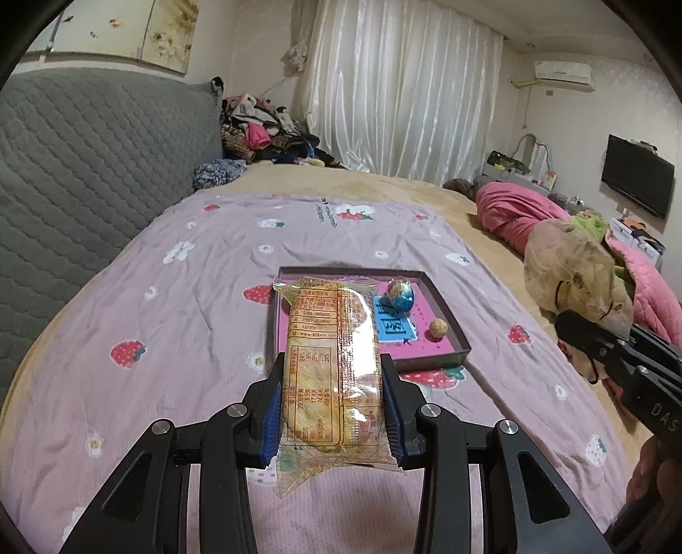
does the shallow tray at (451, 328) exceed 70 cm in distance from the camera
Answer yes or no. no
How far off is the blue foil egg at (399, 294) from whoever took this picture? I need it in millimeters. ~455 mm
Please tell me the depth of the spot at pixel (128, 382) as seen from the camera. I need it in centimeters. ~26.1 cm
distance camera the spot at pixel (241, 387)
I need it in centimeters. ~31.0 cm
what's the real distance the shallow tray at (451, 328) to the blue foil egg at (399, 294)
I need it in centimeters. ~11.4 cm
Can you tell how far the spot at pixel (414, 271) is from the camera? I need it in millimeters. ~549 mm
